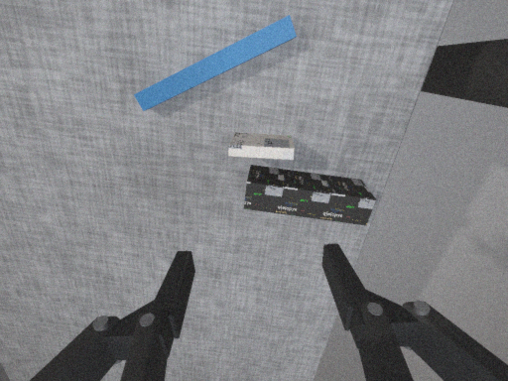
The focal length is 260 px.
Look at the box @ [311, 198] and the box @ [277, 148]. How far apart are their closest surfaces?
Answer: about 29 mm
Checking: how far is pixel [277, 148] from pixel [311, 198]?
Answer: about 72 mm
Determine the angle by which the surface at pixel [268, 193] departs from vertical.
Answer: about 90 deg
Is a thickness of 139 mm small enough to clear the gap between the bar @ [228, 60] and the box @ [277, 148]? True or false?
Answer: false
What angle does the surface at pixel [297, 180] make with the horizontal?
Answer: about 90 deg
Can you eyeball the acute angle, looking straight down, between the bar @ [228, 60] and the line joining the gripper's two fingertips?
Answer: about 21 deg
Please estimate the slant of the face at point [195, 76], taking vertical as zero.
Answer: about 89 deg
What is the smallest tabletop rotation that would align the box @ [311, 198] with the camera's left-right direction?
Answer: about 7 deg
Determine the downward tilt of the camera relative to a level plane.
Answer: about 64 deg
